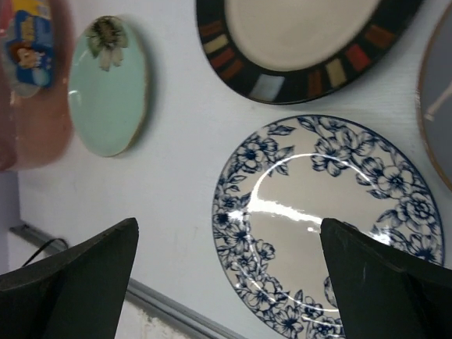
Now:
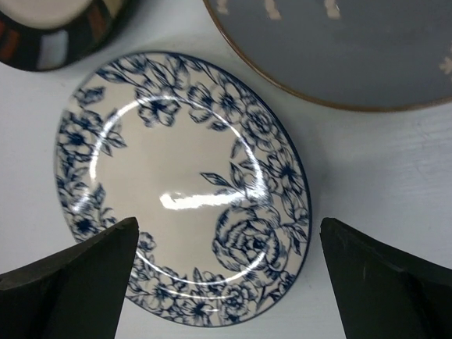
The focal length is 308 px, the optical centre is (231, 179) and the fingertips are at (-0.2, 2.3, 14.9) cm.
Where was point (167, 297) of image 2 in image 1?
[265, 301]
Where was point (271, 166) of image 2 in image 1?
[410, 243]
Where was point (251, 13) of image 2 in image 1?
[451, 127]
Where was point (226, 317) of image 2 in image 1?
out of view
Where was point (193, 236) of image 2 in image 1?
[311, 263]
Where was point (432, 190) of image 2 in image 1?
out of view
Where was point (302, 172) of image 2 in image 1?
[442, 262]
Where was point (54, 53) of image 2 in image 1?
[267, 90]
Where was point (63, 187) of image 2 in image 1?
[222, 184]
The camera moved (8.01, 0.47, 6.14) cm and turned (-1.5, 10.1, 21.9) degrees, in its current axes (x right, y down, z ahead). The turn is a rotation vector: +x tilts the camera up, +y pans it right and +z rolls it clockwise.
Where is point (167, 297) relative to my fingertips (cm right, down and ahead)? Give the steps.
Same point in image 1: (265, 301)
Lens distortion: small
Without the rotation = (265, 301) rotated by (1.5, -10.1, -21.9) degrees = (252, 279)
Shift in x = 252 - 167 = 85 px
Pixels from centre = 252 - 231 = 21 px
Depth = (focal length · move right - pixels from centre · move ahead) / shift = (308 · 8.01 - 21 · 6.14) / 85 = (2467.08 - 128.94) / 85 = 2338.14 / 85 = 27.5 cm
Right of the camera = (x - centre x) · depth / focal length = (167 - 231) · 27.5 / 308 = -5.7 cm
Down from the camera = (y - centre y) · depth / focal length = (297 - 179) · 27.5 / 308 = 10.5 cm
Offset = (right, down, depth) - fingertips = (-5.7, 10.5, 27.5) - (-0.2, 2.3, 14.9) = (-5.5, 8.2, 12.6) cm
Would the fingertips close on that exact spot? no
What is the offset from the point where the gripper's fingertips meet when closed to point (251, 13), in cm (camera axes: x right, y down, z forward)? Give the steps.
Same point in image 1: (451, 127)
Lens distortion: small
Without the rotation = (451, 127) rotated by (1.5, -10.1, -21.9) degrees = (348, 62)
Shift in x = 348 - 251 = 97 px
Pixels from centre = 348 - 231 = 117 px
Depth = (focal length · move right - pixels from centre · move ahead) / shift = (308 · 8.01 - 117 · 6.14) / 97 = (2467.08 - 718.38) / 97 = 1748.7 / 97 = 18.0 cm
Right of the camera = (x - centre x) · depth / focal length = (251 - 231) · 18.0 / 308 = 1.2 cm
Down from the camera = (y - centre y) · depth / focal length = (13 - 179) · 18.0 / 308 = -9.7 cm
Offset = (right, down, depth) - fingertips = (1.2, -9.7, 18.0) - (-0.2, 2.3, 14.9) = (1.4, -12.0, 3.1) cm
Would the fingertips close on that exact spot? no
